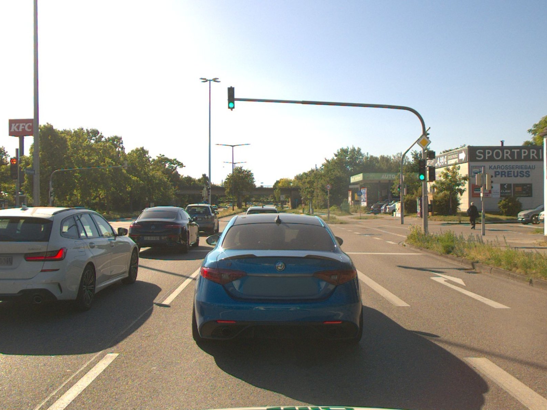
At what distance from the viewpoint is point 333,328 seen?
5301 mm

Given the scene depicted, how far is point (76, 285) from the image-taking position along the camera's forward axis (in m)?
7.55

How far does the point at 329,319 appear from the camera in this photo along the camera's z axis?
17.2 feet

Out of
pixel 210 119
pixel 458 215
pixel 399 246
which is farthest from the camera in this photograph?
pixel 210 119

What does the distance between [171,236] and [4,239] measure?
985 centimetres

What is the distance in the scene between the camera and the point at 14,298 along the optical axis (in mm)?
6861

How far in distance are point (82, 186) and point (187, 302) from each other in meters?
74.9

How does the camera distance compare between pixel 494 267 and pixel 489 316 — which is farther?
pixel 494 267

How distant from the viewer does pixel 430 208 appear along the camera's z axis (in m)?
53.1

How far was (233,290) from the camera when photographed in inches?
209

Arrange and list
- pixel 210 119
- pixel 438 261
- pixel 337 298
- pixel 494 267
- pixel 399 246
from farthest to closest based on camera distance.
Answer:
pixel 210 119 > pixel 399 246 > pixel 438 261 > pixel 494 267 > pixel 337 298

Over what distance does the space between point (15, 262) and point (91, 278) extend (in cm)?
141

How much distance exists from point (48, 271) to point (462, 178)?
1889 inches

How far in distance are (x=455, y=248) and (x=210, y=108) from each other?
4525 centimetres

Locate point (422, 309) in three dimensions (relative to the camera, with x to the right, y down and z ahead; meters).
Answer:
(2.27, 1.52, 8.41)

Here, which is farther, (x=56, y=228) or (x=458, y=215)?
(x=458, y=215)

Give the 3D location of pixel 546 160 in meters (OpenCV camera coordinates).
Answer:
(10.24, -1.59, 20.57)

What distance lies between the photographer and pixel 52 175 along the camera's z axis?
217 ft

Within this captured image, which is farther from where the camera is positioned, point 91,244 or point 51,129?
point 51,129

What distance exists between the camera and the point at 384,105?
22.4m

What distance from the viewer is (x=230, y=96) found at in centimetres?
2200

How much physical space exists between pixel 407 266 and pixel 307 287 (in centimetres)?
990

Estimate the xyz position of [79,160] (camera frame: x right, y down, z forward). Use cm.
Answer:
(-2754, -600, 7886)
